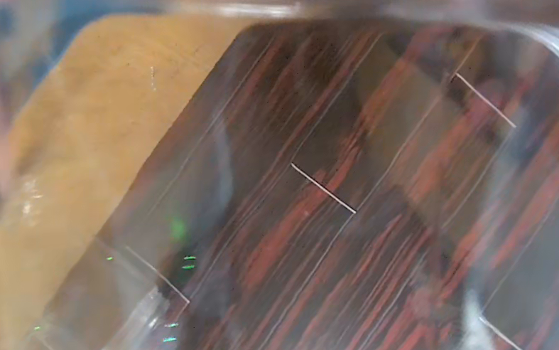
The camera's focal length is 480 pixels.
Report the depth value at the spot at (93, 196). Tell me briefly.
About 18.2 cm.
i need the depth for the spot at (92, 180)
Tell me briefly.
Looks like 18.2 cm.
Please tell me the depth of the spot at (72, 185) as seen from the camera. Answer in a sentence.
It's about 18.1 cm away.
How much distance separates the camera from the spot at (116, 198)? Tell me briefly.
18.4 cm from the camera.
How far is the spot at (93, 196) to the spot at (72, 185)? Tell me briefly.
About 0.8 cm, straight-line.
